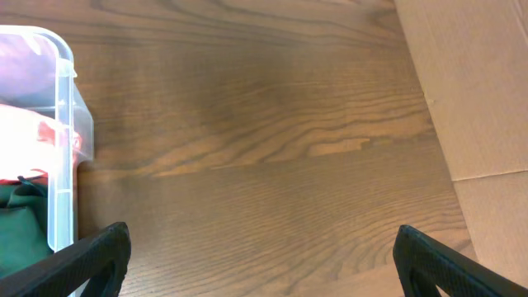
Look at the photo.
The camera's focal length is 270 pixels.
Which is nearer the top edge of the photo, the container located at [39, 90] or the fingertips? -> The container located at [39, 90]
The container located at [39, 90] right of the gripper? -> No
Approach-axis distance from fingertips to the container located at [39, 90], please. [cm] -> About 21.8 cm
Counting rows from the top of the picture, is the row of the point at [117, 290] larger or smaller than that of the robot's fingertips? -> Larger
